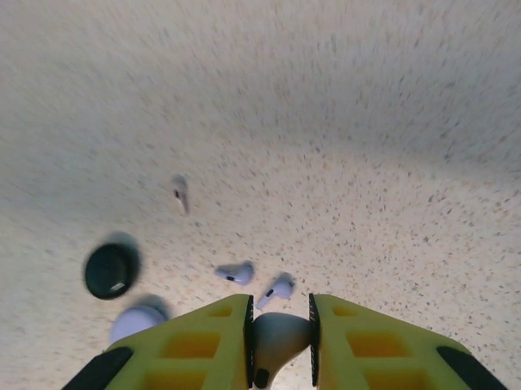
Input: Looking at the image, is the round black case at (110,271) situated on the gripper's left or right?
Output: left
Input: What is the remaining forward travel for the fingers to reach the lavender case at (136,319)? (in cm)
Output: about 12.9 cm
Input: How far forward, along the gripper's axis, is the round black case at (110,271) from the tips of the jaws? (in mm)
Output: about 155 mm
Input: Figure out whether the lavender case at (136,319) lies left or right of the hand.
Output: left
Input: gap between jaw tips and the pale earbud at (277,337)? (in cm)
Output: about 0.7 cm
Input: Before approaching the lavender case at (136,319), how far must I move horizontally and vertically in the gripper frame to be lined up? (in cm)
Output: left: 11.7 cm, down: 14.7 cm
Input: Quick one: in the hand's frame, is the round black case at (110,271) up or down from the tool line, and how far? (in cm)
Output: down: 11.9 cm
